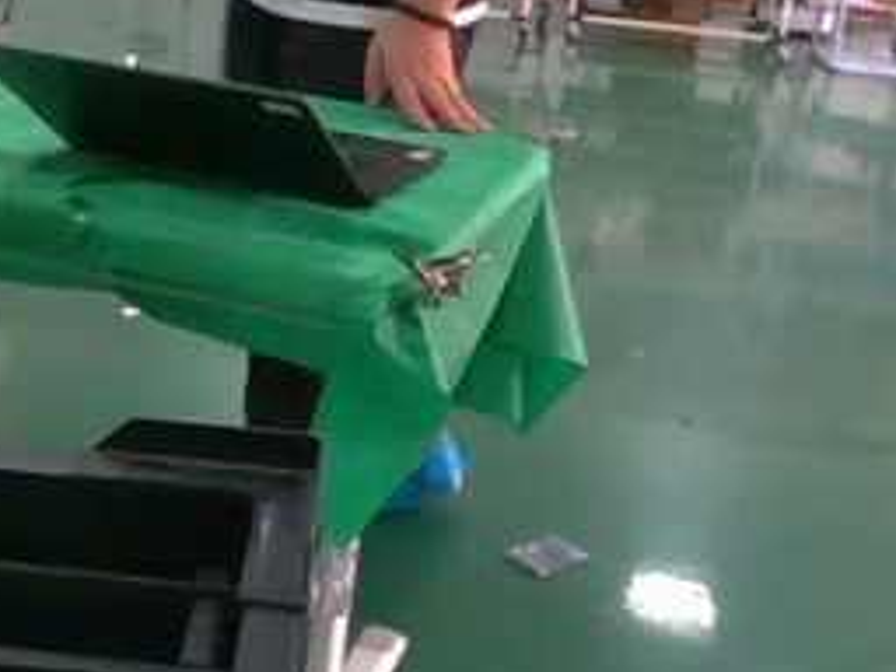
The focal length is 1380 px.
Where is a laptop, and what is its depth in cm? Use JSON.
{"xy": [180, 124], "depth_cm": 115.1}
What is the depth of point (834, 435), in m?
2.56
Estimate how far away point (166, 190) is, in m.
1.18
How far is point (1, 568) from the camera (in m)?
0.39
